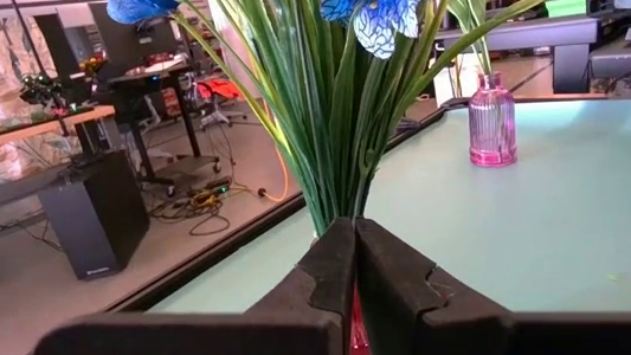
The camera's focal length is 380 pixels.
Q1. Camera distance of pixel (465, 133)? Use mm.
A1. 683

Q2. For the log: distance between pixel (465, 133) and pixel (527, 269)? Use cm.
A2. 39.3

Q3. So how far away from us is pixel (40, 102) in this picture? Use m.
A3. 2.673

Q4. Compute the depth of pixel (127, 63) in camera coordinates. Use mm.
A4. 2975

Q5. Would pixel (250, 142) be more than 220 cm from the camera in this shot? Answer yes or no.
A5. Yes

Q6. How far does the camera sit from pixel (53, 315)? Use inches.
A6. 75.4

